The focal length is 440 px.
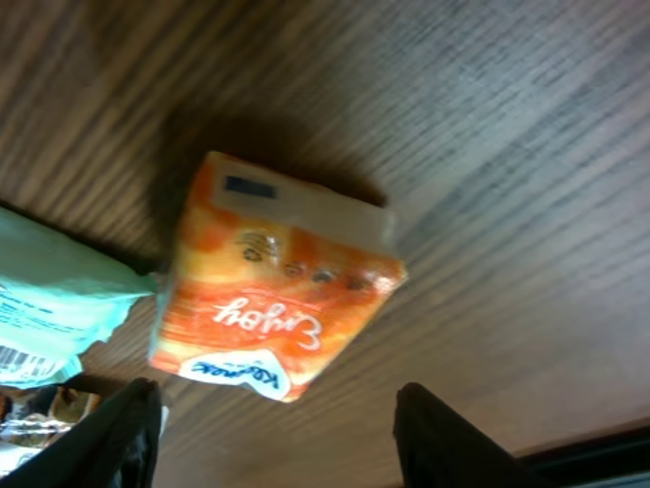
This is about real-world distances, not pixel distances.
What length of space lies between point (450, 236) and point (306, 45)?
0.229ft

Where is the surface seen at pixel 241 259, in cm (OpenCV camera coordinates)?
(-1.9, 0.4, 9.9)

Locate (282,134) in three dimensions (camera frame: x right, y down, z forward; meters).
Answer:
(-0.010, -0.026, 0.105)

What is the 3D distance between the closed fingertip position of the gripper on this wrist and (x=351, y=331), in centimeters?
3.2

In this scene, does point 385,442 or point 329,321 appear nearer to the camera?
point 329,321

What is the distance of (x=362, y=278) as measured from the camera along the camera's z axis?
105 millimetres

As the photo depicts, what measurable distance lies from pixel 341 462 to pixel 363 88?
9.19 inches

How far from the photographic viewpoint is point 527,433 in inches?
9.33

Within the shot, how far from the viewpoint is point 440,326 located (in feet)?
0.542

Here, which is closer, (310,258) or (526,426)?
(310,258)

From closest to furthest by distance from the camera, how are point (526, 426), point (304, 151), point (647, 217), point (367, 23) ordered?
point (367, 23) < point (304, 151) < point (647, 217) < point (526, 426)

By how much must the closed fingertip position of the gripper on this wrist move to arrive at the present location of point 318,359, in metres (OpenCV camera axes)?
(0.008, -0.001, 0.034)

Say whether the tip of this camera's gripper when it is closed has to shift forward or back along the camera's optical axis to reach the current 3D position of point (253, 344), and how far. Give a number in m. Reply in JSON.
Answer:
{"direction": "forward", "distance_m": 0.029}

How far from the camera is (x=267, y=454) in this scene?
0.832 feet

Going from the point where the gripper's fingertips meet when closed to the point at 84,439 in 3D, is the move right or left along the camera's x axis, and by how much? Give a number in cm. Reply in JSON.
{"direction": "left", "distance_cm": 2.6}

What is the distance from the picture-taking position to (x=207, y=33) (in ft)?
0.286

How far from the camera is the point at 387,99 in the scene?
0.100 meters

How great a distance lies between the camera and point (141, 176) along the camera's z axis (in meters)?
0.111

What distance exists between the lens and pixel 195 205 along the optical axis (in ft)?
0.308

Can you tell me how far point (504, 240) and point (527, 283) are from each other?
0.024 metres

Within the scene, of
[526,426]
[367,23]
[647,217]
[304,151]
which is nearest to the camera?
[367,23]

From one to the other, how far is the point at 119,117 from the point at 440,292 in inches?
4.36

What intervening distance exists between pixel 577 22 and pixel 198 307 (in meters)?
0.103

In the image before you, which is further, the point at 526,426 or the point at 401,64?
the point at 526,426

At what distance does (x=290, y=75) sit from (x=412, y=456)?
0.266 feet

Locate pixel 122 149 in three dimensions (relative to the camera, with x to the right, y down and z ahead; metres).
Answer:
(-0.051, -0.024, 0.105)

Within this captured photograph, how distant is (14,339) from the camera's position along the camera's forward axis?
0.131 m
